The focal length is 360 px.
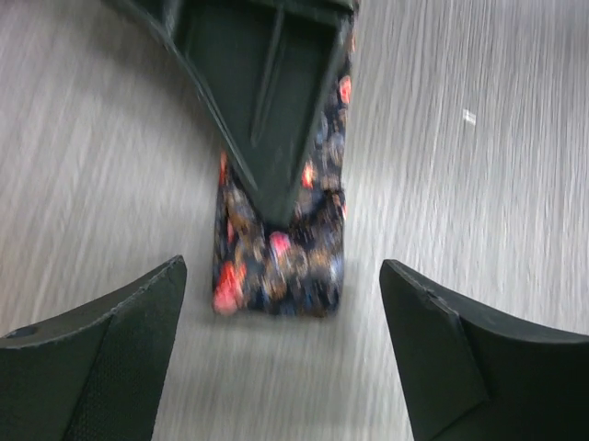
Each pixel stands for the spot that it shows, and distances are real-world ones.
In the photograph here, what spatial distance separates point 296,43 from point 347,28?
0.063 ft

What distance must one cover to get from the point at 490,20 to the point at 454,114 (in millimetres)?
72

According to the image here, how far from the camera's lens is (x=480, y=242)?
0.193m

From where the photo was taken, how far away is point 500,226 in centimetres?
19.7

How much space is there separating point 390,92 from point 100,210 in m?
0.158

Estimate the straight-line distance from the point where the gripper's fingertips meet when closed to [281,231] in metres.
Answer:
0.015

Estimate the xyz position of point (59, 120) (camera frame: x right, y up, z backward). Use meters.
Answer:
(-0.107, 0.046, -0.162)

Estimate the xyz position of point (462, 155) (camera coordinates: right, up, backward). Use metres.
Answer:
(0.093, 0.037, -0.200)

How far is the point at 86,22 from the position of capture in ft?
0.562

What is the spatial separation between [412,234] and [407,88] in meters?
0.082

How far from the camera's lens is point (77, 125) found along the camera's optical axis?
0.163 meters

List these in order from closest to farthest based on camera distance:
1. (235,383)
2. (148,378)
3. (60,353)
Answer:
(60,353)
(148,378)
(235,383)

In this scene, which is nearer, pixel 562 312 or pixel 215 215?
pixel 215 215

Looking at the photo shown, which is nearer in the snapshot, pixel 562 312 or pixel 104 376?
pixel 104 376

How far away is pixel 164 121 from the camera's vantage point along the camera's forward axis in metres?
0.171

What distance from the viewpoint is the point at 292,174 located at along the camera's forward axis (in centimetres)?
14.4

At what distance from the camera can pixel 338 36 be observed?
0.416 ft

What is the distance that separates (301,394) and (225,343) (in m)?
0.042

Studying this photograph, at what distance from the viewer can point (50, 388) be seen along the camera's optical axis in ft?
0.208

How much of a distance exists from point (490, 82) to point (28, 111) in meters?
0.244

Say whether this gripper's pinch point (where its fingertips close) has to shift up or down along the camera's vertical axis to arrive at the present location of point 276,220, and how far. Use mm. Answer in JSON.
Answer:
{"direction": "up", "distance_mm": 19}

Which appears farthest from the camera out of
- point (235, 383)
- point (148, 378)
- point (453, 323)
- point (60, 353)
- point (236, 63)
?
point (235, 383)

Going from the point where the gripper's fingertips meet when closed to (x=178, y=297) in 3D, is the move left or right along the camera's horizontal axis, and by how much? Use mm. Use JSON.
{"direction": "left", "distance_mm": 42}

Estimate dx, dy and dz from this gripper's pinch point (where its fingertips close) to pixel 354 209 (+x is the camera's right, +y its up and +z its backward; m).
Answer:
(0.033, 0.025, -0.033)

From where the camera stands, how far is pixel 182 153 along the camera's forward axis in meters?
0.170

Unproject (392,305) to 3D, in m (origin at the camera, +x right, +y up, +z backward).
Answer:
(0.036, -0.031, -0.135)
